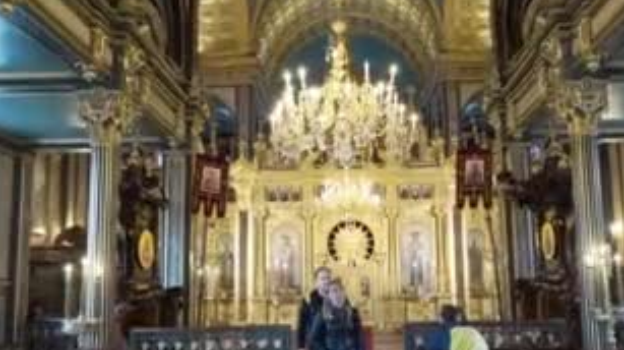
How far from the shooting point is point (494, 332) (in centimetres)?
906

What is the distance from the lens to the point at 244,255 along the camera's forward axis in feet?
74.9

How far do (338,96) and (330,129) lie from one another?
96 cm

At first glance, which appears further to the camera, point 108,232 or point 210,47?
point 210,47

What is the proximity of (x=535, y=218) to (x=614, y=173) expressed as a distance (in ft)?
7.98

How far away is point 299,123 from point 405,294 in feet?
38.4

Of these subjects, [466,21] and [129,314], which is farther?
[466,21]

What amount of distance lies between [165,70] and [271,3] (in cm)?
1264

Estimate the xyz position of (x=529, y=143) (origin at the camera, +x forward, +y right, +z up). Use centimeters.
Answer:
(1338, 463, 66)

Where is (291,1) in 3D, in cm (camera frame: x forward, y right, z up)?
(2522, -72, 661)

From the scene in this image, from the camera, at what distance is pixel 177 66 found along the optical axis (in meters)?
14.0

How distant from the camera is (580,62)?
8777mm

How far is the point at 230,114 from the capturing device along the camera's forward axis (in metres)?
24.0

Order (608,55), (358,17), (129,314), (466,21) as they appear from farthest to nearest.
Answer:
1. (358,17)
2. (466,21)
3. (129,314)
4. (608,55)

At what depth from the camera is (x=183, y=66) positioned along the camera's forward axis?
1426 centimetres

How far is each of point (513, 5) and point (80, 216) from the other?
1112 centimetres

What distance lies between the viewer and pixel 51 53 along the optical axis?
8758 millimetres

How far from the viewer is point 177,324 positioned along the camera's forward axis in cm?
1298

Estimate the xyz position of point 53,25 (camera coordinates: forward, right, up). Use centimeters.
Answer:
(809, -309, 178)

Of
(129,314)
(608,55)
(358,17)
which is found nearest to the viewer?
(608,55)

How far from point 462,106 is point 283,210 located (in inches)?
293

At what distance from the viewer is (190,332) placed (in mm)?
9136

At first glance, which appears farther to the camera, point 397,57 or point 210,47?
point 397,57
